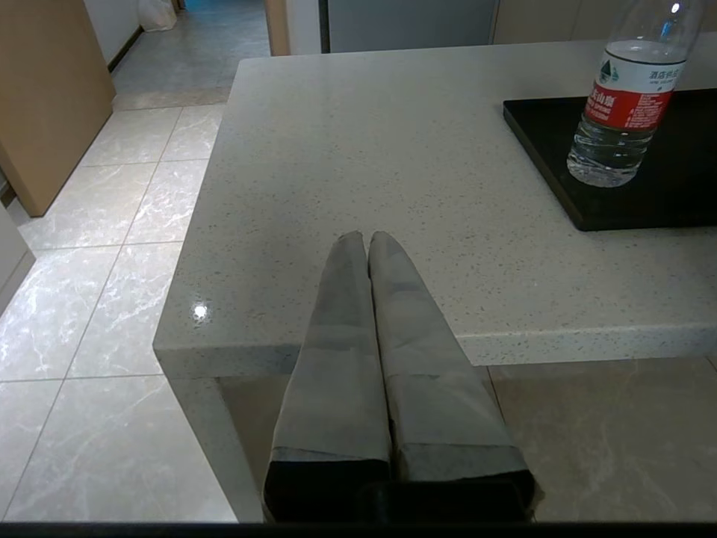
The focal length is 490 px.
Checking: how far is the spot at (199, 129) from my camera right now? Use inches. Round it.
99

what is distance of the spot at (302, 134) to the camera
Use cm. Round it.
61

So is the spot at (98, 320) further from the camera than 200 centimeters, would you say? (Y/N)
N.

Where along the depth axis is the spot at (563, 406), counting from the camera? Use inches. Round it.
50

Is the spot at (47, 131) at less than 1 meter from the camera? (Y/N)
N.

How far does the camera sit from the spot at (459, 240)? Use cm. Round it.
45

